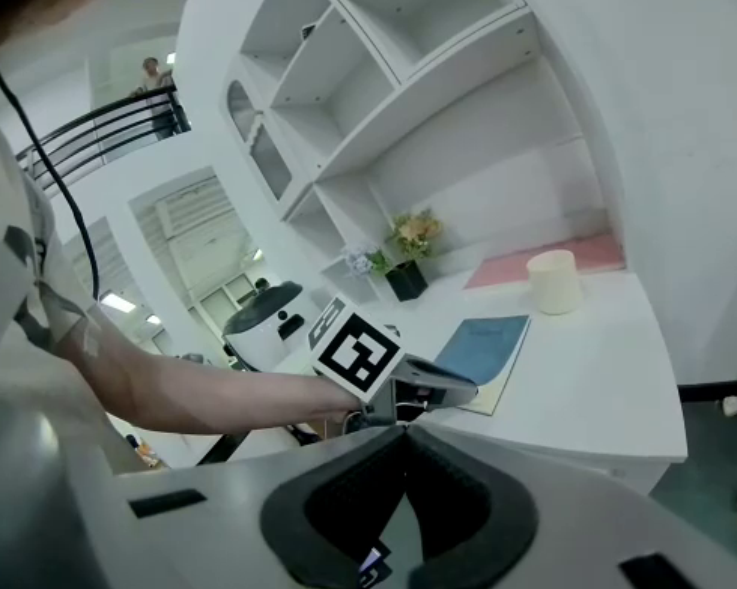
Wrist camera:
Of the two, the spot at (594, 319) and the spot at (423, 272), which is closest to the camera?
The spot at (594, 319).
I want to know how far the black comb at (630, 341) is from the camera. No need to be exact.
Not visible.
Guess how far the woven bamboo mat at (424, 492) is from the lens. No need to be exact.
No woven bamboo mat visible.
Which is nearer to us in this shot, the spot at (209, 199) or the spot at (291, 196)?
The spot at (291, 196).
